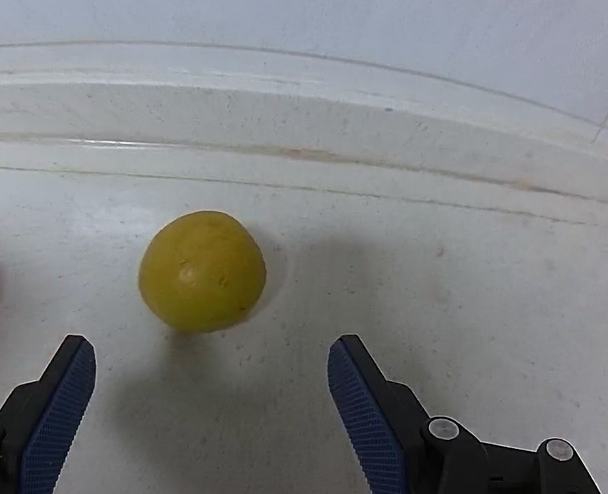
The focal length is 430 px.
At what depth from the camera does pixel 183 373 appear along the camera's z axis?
16.9cm

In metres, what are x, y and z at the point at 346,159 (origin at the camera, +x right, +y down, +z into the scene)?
(0.028, -0.055, 0.272)

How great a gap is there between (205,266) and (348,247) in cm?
9.7

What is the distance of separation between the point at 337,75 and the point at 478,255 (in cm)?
13.4

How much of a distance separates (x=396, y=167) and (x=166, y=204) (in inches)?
5.87

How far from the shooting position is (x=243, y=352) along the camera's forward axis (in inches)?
7.14

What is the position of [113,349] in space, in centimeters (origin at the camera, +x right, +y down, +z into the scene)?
(-7.8, 4.4, 16.7)

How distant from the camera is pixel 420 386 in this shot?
0.618 feet

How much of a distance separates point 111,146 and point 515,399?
269 mm

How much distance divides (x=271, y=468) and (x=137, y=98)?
203 millimetres

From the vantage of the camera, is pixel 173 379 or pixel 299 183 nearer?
pixel 173 379

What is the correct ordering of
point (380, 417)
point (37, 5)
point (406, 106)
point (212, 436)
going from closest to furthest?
point (380, 417) → point (212, 436) → point (37, 5) → point (406, 106)

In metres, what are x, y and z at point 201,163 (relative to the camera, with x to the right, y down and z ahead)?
(-0.059, -0.049, 0.248)

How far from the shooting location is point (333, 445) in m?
0.164

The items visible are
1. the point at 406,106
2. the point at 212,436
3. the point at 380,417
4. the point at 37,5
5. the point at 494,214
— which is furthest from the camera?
the point at 494,214

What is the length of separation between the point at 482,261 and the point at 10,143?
305 millimetres

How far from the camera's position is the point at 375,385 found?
3.85 inches

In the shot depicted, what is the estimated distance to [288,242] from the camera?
0.224 metres

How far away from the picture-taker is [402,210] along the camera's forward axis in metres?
0.258

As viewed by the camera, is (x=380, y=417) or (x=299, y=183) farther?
(x=299, y=183)

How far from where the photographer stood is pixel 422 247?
0.795 feet

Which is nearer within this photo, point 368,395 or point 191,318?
point 368,395

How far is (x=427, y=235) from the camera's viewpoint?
0.249 m
